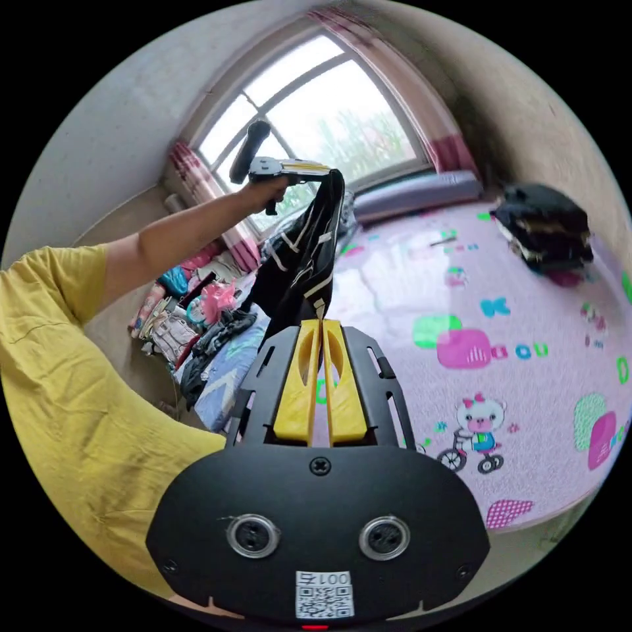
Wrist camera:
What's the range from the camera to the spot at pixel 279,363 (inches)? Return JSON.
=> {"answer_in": 3.3}
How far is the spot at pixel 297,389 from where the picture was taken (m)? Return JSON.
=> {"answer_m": 0.073}
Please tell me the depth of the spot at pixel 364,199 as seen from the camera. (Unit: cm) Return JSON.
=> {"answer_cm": 117.9}
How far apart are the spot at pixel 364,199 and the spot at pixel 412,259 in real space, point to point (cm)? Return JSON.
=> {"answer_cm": 80.8}
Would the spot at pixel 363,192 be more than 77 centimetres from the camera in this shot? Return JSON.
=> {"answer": true}
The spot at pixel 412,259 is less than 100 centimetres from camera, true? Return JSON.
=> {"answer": true}
